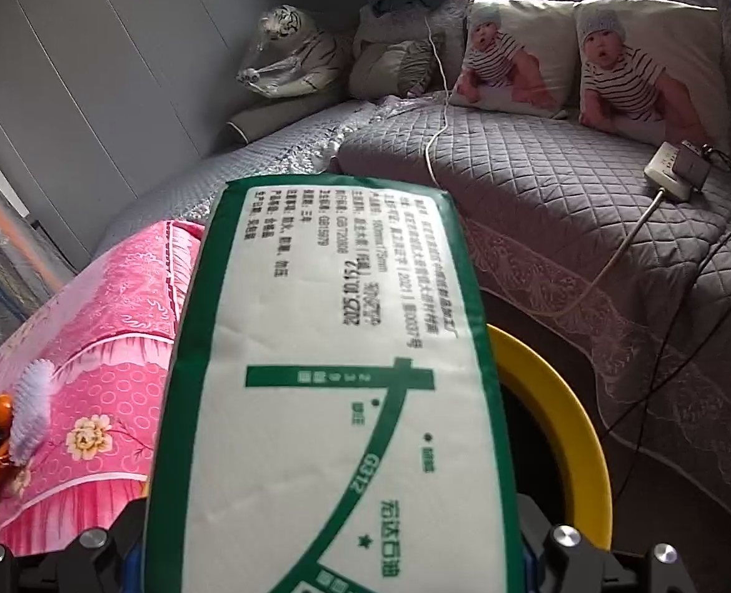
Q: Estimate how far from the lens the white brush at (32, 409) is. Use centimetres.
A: The camera is 22.9 cm from the white brush at (32, 409).
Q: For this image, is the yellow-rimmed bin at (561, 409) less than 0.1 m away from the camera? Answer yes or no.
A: no
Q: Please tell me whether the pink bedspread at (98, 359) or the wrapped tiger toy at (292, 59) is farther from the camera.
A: The wrapped tiger toy is further.
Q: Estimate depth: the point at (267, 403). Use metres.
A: Maybe 0.075 m.
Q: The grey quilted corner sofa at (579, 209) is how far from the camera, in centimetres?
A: The depth is 46.8 cm.
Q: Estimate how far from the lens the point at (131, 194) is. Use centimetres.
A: The depth is 169.5 cm.
